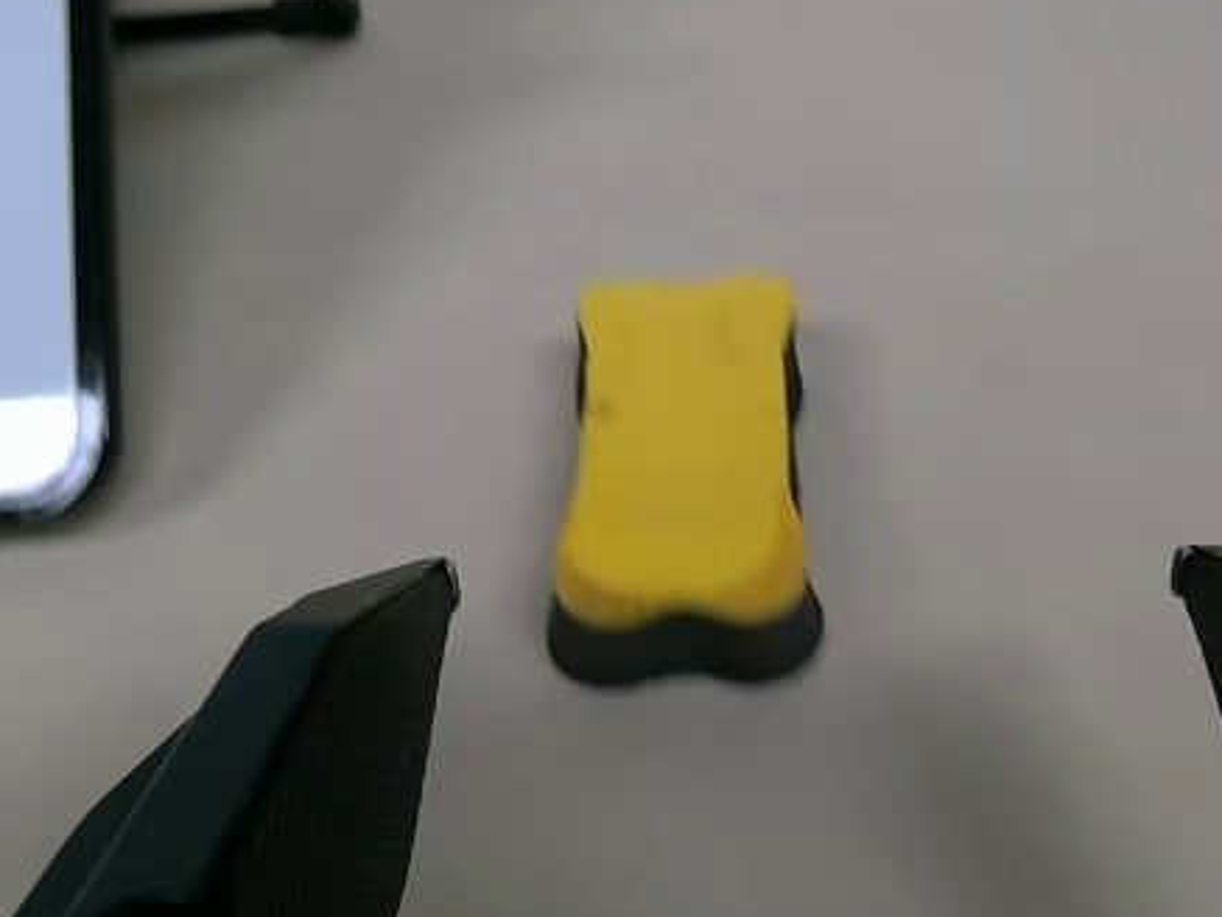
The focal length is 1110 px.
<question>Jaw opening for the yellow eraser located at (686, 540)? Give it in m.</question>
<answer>0.029m</answer>
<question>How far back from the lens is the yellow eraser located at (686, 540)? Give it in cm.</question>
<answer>14.3cm</answer>
